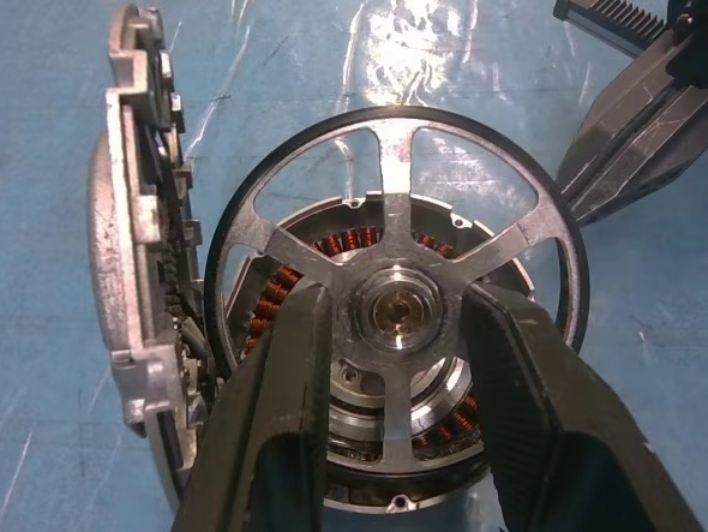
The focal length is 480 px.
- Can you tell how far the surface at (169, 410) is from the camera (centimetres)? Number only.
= 7
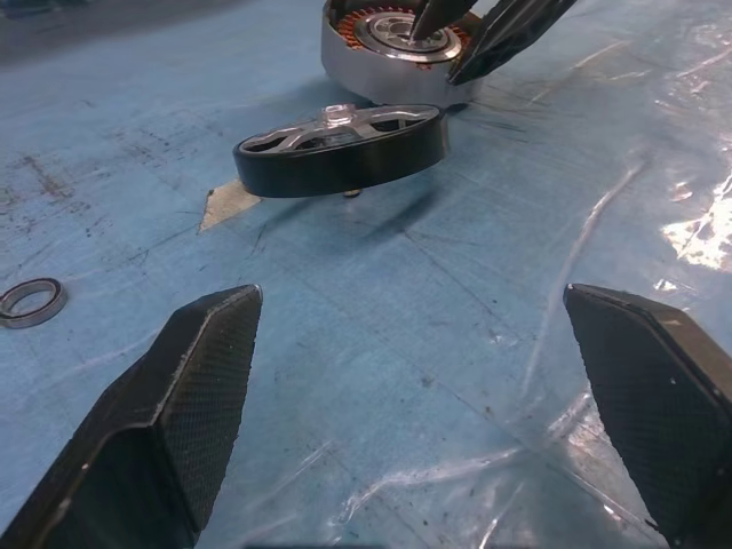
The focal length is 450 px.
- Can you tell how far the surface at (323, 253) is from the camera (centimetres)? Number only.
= 16
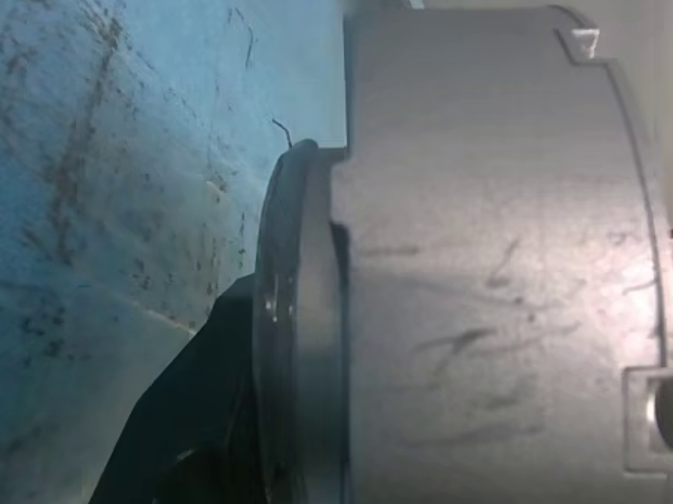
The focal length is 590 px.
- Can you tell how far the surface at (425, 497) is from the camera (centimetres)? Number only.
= 5
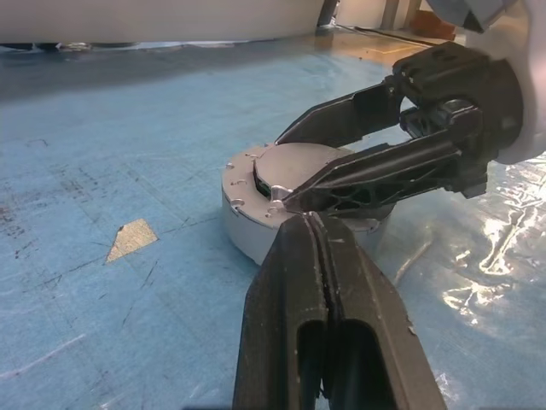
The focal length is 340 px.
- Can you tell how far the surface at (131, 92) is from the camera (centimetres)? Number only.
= 40
